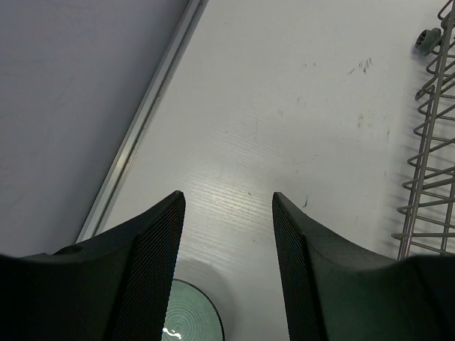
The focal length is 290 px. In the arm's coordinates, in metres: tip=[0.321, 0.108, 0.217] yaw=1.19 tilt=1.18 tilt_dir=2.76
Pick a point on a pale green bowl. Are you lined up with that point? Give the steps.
Pale green bowl: at (187, 320)
Where the gripper would land if it went straight down: (231, 229)
Offset right in the image ≈ -0.044 m
Offset up in the image ≈ -0.096 m
Image right, in the arm's axes = (cos(yaw), sin(yaw)) = (cos(1.19), sin(1.19)) = (0.372, 0.928)
Image up, in the arm's axes = (-sin(yaw), cos(yaw)) = (-0.928, 0.372)
Move = offset right · image right + offset up · image up = -0.044 · (0.372, 0.928) + (-0.096) · (-0.928, 0.372) = (0.073, -0.077) m
New position = tip + move = (0.321, 0.108) + (0.073, -0.077) = (0.394, 0.031) m
Length of the move = √(0.073² + (-0.077)²) = 0.106 m
Lined up (within 0.02 m)? 0.106 ≥ 0.02, so no
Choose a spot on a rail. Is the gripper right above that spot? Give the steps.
Rail: at (142, 124)
Where the gripper would land if it went straight down: (231, 229)
Offset right in the image ≈ -0.125 m
Offset up in the image ≈ 0.141 m
Image right, in the arm's axes = (cos(yaw), sin(yaw)) = (cos(1.19), sin(1.19)) = (0.372, 0.928)
Image up, in the arm's axes = (-sin(yaw), cos(yaw)) = (-0.928, 0.372)
Move = offset right · image right + offset up · image up = -0.125 · (0.372, 0.928) + 0.141 · (-0.928, 0.372) = (-0.177, -0.064) m
New position = tip + move = (0.321, 0.108) + (-0.177, -0.064) = (0.144, 0.044) m
Length of the move = √((-0.177)² + (-0.064)²) = 0.188 m
Lined up (within 0.02 m)? 0.188 ≥ 0.02, so no
